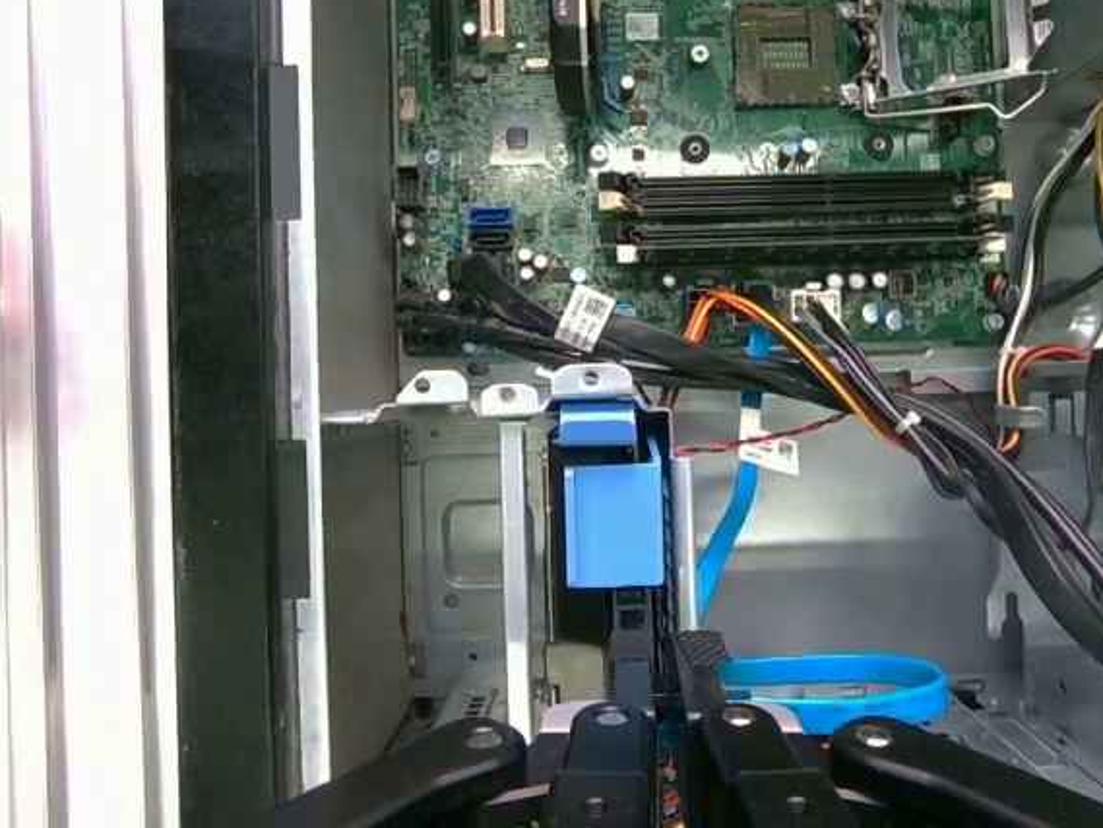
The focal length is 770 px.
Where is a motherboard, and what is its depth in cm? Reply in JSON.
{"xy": [636, 121], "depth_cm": 31.1}
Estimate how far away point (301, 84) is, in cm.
15.8
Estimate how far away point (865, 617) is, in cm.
32.5
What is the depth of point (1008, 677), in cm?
32.2
